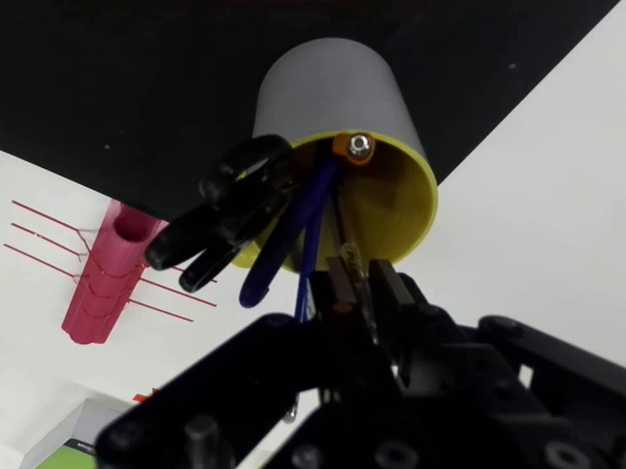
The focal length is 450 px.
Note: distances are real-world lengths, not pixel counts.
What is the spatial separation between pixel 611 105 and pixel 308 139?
0.197 m

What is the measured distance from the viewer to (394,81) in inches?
9.19

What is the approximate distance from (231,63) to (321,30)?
0.169ft

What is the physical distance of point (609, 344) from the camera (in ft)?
1.342

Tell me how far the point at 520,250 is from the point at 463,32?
0.555ft

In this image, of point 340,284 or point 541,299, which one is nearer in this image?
point 340,284

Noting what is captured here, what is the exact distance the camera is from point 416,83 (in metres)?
0.253

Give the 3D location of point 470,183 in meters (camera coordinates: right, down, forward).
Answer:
(0.101, -0.033, 0.299)

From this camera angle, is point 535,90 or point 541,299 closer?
point 535,90

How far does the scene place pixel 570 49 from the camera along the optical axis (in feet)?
0.797

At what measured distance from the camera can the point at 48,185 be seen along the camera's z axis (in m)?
0.304

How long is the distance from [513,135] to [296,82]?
0.472 ft

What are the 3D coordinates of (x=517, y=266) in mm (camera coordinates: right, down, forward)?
(151, 24, 348)

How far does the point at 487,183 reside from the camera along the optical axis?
299 millimetres

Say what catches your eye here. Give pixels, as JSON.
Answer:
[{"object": "thin dark pen", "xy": [350, 251]}]

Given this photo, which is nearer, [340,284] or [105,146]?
[340,284]

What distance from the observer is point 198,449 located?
83 mm

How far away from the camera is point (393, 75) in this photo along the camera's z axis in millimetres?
250
